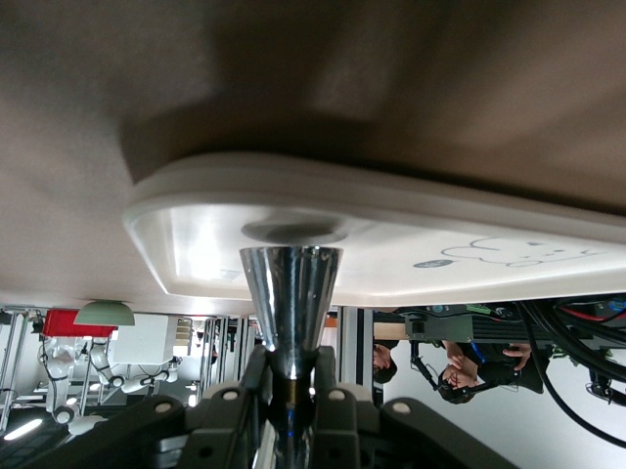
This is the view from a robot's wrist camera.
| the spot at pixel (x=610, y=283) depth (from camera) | 19.1 cm |
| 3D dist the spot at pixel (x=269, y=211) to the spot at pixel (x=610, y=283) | 18.5 cm |
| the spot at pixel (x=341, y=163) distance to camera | 9.0 cm |
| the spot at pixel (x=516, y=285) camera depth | 24.2 cm |
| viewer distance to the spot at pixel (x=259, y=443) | 13.2 cm |
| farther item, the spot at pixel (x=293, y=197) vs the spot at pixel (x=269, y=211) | the spot at pixel (x=269, y=211) |
